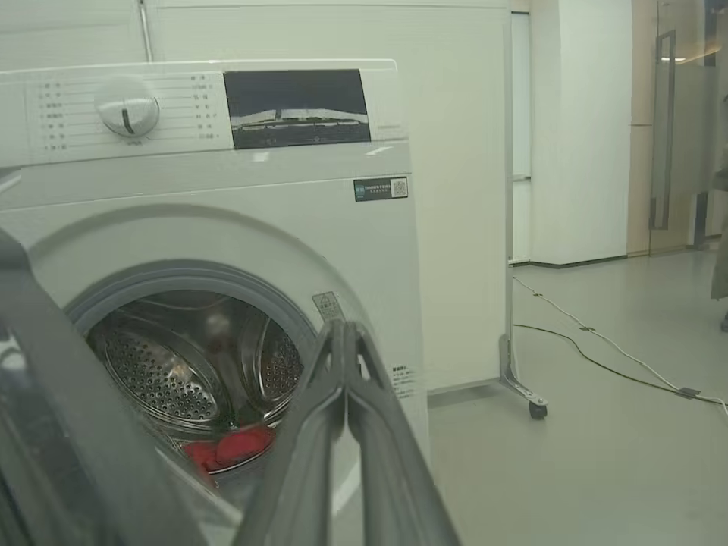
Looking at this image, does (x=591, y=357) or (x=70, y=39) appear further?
(x=591, y=357)

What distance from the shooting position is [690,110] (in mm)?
3324

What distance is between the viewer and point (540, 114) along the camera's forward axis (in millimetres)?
3118

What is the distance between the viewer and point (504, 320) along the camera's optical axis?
123.4 centimetres

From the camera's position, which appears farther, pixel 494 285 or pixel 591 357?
pixel 591 357

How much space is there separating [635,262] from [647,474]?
119.42 inches

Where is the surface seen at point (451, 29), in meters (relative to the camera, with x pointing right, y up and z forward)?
(0.230, 0.640, 1.007)

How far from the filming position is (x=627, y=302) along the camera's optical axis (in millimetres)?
2250

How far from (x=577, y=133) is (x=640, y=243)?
118.8 centimetres

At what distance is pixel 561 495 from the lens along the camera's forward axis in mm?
838

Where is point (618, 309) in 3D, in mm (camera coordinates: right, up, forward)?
(1426, -204, 2145)

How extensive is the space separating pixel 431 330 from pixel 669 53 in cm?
367.0

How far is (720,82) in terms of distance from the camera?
3.334 metres

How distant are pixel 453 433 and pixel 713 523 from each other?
0.578 m

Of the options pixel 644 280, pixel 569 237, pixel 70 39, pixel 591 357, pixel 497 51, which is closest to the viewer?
pixel 70 39

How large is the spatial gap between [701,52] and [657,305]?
2643 mm

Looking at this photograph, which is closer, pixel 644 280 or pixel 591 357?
pixel 591 357

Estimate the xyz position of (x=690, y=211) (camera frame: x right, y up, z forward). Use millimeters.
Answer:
(2954, 559, 3484)

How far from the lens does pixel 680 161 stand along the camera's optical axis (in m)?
3.384

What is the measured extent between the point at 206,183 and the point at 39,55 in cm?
63.5

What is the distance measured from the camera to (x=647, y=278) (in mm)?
2772

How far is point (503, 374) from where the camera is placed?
1269mm

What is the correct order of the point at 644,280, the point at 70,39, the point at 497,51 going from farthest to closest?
the point at 644,280 → the point at 497,51 → the point at 70,39
